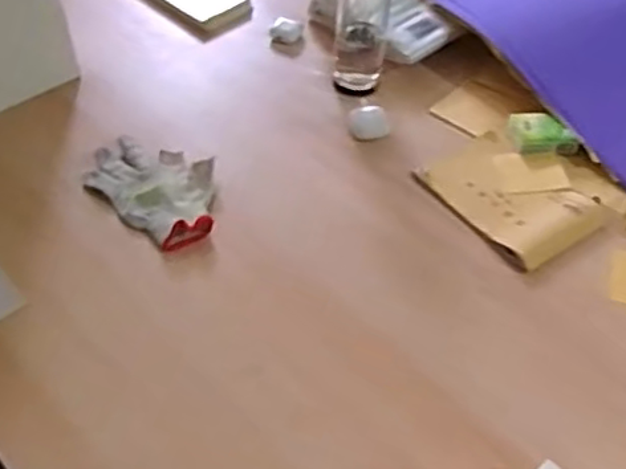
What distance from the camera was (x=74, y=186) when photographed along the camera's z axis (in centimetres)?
88.1

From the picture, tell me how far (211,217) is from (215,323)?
13.4 centimetres

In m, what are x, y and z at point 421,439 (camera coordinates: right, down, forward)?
(0.100, 0.190, 0.700)

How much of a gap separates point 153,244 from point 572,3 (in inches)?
27.92

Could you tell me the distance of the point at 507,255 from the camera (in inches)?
33.27

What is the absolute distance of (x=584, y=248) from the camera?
2.812 ft

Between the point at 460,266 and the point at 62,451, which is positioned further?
the point at 460,266

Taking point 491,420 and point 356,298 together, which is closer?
point 491,420

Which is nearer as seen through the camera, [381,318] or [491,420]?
[491,420]

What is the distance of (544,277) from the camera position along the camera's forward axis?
824 mm

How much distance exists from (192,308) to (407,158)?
33.8 cm

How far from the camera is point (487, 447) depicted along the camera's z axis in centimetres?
68.9

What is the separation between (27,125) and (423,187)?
54.2cm

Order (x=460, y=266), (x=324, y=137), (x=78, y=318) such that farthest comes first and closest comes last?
(x=324, y=137) > (x=460, y=266) > (x=78, y=318)

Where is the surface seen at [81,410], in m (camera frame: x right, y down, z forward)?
(-0.218, 0.166, 0.696)

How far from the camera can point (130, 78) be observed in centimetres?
102.8

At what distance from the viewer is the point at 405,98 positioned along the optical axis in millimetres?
1032

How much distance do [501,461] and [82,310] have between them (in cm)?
42.8

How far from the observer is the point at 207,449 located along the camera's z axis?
68.6 centimetres

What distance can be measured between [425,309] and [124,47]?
597 millimetres

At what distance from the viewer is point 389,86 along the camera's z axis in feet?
3.432

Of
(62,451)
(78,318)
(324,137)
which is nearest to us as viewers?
(62,451)

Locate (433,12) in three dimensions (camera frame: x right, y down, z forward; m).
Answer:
(0.173, -0.321, 1.093)
